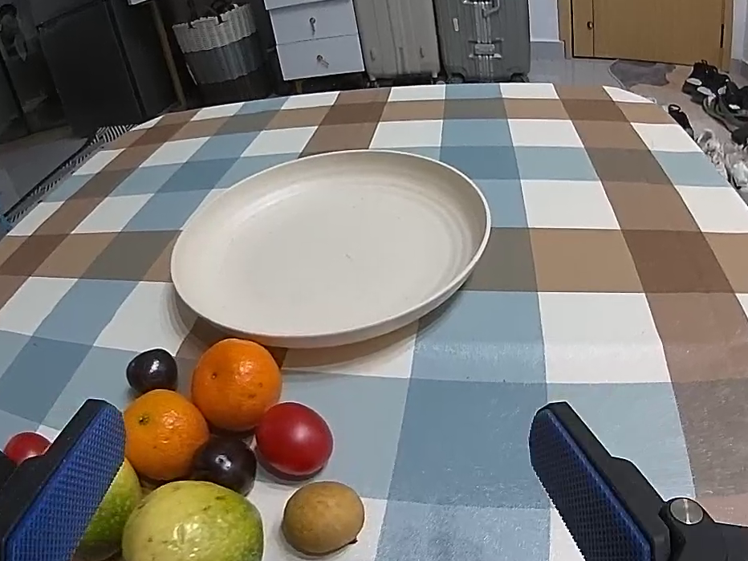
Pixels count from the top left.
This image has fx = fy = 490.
### What's the as-the-crow-flies distance from the plate at (328, 248) to the red tomato at (293, 437)?
About 15.4 cm.

### depth check: the plate at (328, 248) vs the large green-yellow fruit at (194, 538), which is farther
The plate.

### width of the red tomato at (293, 437)?
About 3.1 cm.

### Estimate how far the large green-yellow fruit at (194, 538) lies from the yellow-green fruit at (101, 542) in the physical scene.
About 5.3 cm.

### What distance separates the red tomato at (293, 437) from the camera?
About 18.5 cm.

### The yellow-green fruit at (101, 542) is how far from the camera?
About 15.4 cm.

